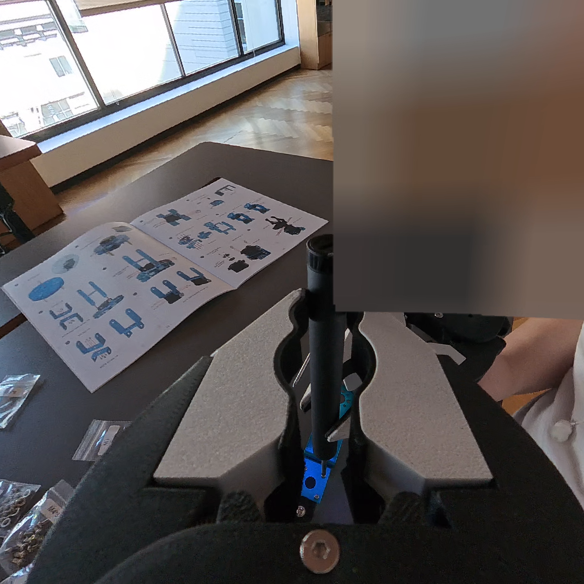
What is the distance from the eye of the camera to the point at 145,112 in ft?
12.506

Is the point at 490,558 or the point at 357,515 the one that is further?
the point at 357,515

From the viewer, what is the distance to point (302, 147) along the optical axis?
3.582m

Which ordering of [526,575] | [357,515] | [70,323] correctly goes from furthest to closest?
[70,323] > [357,515] > [526,575]

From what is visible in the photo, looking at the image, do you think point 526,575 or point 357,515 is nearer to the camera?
point 526,575

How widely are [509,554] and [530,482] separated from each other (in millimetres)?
15

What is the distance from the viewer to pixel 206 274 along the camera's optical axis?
0.503 metres

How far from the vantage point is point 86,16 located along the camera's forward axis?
325.7 cm

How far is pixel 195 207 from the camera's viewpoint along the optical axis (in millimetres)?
657

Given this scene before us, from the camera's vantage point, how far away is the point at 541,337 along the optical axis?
0.276 meters

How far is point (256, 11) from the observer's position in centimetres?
529.7

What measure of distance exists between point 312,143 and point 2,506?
3799 mm

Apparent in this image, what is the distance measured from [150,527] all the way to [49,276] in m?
0.589

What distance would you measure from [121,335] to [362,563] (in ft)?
1.472

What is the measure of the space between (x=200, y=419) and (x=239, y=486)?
0.75 inches

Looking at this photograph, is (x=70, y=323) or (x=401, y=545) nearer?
(x=401, y=545)

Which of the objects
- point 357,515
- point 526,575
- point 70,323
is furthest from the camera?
point 70,323

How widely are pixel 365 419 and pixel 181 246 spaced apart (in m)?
0.536

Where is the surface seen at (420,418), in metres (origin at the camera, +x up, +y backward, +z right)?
(-0.029, -0.070, 0.030)

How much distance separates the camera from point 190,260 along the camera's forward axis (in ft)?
1.763

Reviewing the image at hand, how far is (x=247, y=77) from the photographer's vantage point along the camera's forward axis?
4972 mm

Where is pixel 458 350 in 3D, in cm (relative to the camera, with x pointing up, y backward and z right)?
(-3.9, -20.4, 11.1)

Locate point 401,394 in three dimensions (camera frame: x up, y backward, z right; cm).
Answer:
(-2.6, -7.8, 2.8)
